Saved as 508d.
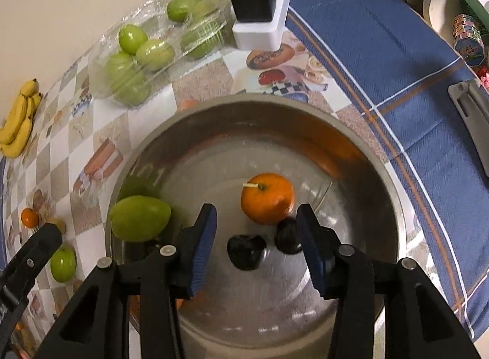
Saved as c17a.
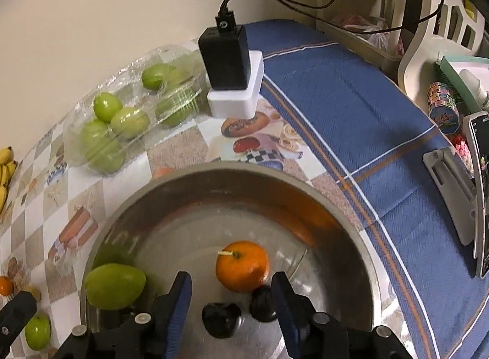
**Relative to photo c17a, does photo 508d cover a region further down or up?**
Down.

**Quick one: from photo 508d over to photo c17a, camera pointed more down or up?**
Up.

